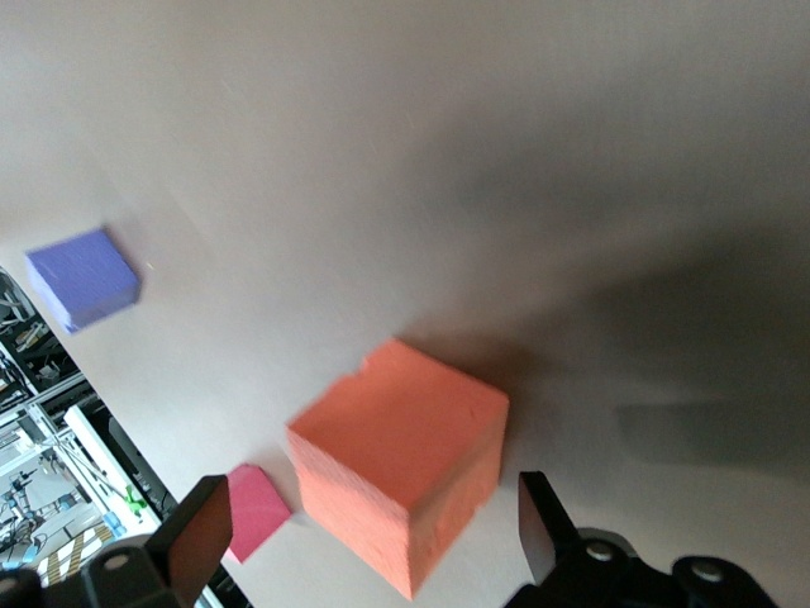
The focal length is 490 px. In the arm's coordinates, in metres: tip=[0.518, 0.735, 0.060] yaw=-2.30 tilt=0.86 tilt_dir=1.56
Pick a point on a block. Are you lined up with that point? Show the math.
Block: at (395, 450)
Spot straight below the gripper: (375, 484)
Offset right in the image ~ -0.002 m
Offset up in the image ~ 0.005 m
Image right, in the arm's axes = (cos(yaw), sin(yaw)) = (cos(-2.30), sin(-2.30)) = (-0.666, -0.746)
Image up, in the arm's axes = (-sin(yaw), cos(yaw)) = (0.746, -0.666)
Move = offset right * image right + offset up * image up = -0.002 * (-0.666, -0.746) + 0.005 * (0.746, -0.666) = (0.005, -0.002) m
New position = tip + move = (0.518, 0.735) + (0.005, -0.002) = (0.523, 0.733) m
Length of the move = sqrt(0.005**2 + (-0.002)**2) = 0.005 m
Lined up (within 0.02 m)? 0.005 < 0.02, so yes
